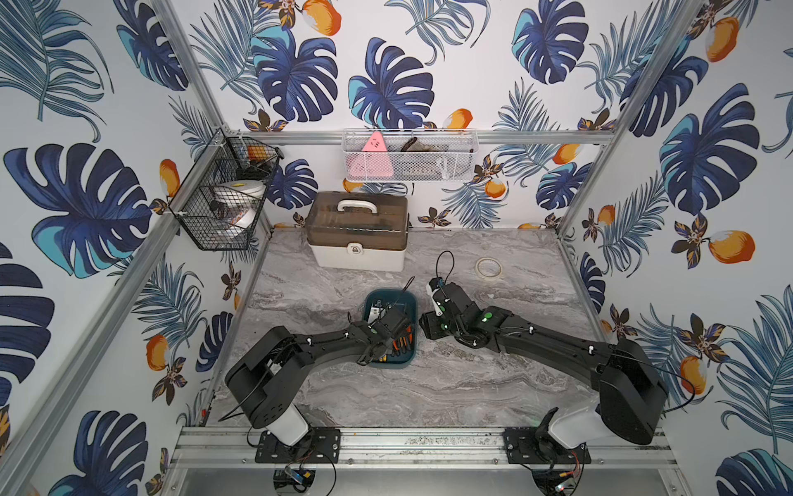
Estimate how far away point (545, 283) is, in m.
1.074
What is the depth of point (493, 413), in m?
0.818
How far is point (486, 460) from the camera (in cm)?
75.3
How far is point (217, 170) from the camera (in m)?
0.950
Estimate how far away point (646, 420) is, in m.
0.432
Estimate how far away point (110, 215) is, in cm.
58.5
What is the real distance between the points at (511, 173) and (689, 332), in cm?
65.3
